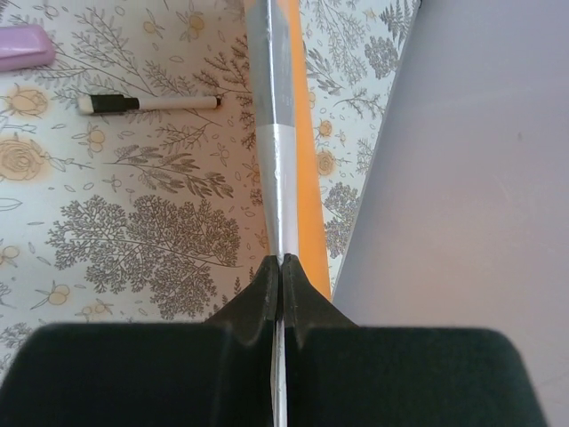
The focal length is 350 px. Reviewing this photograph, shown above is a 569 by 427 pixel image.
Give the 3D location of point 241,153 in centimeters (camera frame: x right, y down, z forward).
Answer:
(-4.1, -6.1, 33.2)

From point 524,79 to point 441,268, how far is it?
22.6 centimetres

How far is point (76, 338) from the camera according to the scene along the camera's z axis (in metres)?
0.033

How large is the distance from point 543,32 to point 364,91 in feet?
0.653

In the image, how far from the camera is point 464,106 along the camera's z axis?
421mm

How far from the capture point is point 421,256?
39.6cm

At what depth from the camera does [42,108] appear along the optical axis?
0.236 m

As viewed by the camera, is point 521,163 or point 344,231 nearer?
point 521,163

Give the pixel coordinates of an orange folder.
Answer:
(306, 169)

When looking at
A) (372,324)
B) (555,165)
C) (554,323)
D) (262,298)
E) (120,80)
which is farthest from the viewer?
(372,324)

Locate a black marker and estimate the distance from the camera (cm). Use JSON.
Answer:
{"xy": [147, 103], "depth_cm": 27.4}

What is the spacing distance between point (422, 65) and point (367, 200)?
21.2 cm

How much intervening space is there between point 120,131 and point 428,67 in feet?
1.374

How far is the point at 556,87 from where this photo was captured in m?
0.352

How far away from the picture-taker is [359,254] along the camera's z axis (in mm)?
452

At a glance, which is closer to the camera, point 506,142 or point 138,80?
point 138,80

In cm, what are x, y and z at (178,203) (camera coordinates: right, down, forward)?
(-9.1, -1.2, 29.9)

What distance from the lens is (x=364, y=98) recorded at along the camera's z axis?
0.434m

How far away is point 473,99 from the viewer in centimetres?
41.5
